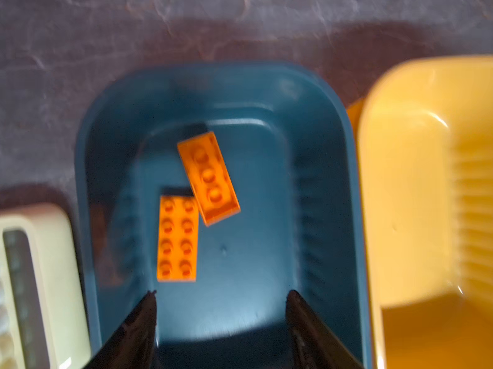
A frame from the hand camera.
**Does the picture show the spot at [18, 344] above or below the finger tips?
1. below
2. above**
1

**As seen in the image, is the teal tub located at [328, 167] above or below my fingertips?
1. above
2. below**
1

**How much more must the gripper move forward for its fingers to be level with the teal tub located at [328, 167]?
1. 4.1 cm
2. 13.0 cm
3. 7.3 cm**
3

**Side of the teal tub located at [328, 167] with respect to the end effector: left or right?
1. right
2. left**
1

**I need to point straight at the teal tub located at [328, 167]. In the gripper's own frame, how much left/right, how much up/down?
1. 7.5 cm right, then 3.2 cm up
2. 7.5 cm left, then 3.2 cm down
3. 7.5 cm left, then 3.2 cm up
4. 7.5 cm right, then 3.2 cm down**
1

